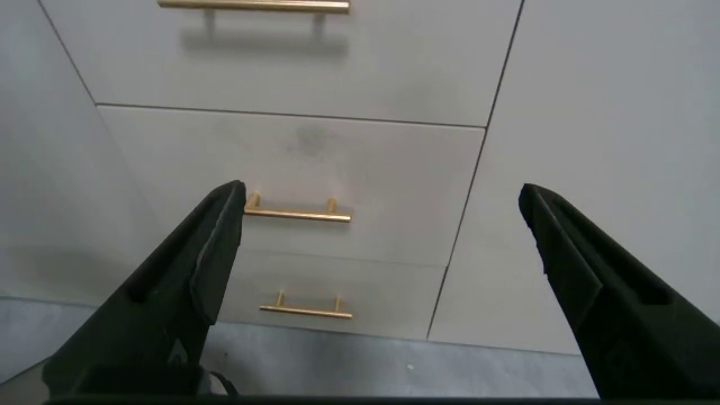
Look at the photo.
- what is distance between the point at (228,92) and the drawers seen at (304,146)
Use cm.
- Best guess: 9.4 cm.
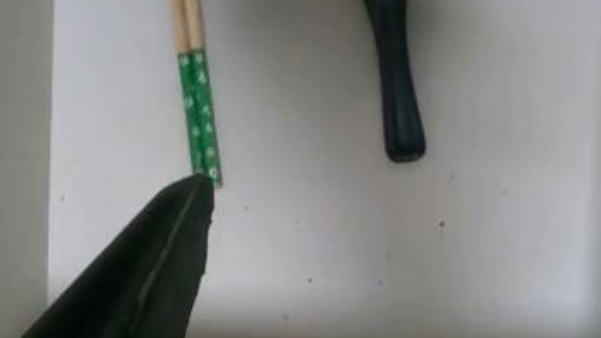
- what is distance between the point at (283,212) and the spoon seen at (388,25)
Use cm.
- Best guess: 11.6 cm.
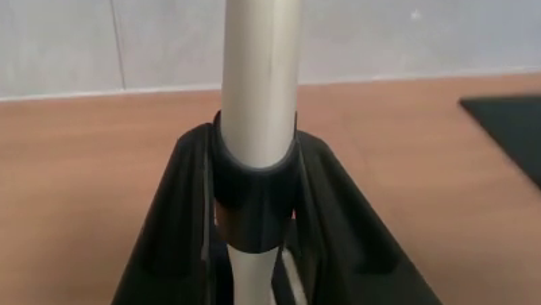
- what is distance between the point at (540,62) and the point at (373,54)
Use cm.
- Best guess: 25.9 cm.
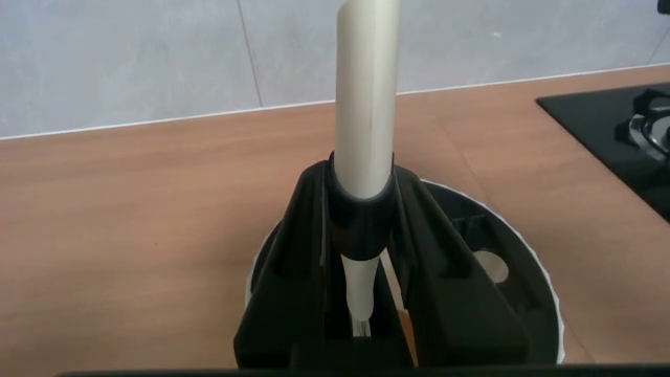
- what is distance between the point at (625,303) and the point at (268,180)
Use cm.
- Best guess: 46.4 cm.
